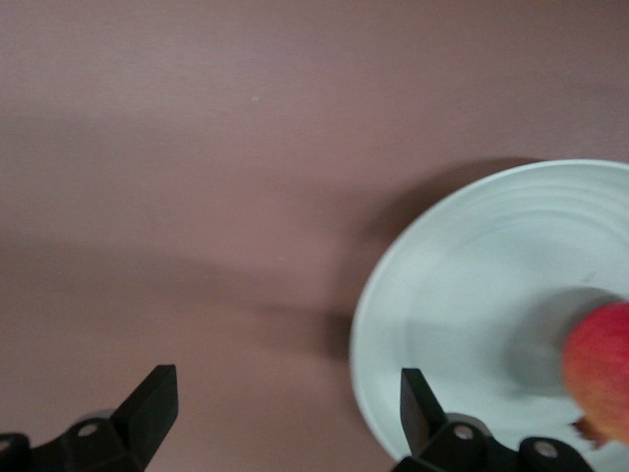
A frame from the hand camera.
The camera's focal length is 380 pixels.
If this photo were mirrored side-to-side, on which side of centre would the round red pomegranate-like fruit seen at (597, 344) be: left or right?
Left.
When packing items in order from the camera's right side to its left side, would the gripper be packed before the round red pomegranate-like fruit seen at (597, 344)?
No.
